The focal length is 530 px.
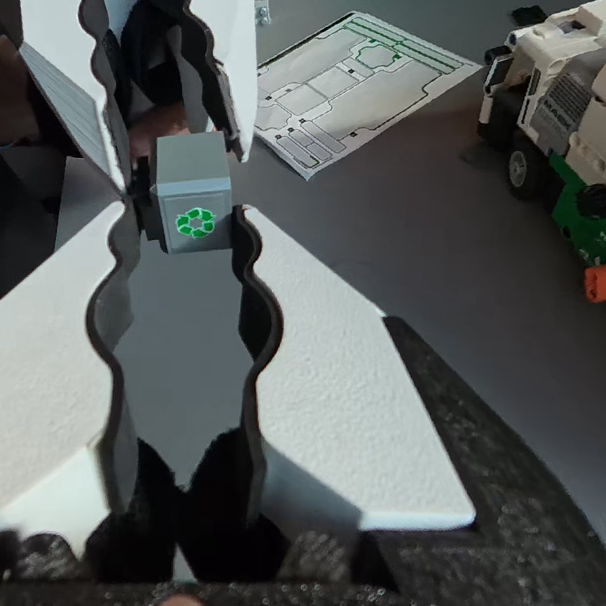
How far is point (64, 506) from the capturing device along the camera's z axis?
64mm

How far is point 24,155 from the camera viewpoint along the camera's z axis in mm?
381

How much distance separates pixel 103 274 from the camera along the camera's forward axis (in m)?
0.098

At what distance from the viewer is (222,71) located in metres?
0.138

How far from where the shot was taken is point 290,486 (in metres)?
0.071

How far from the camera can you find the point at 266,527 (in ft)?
0.689

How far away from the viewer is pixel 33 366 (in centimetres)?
7.7

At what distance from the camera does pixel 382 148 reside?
325 mm
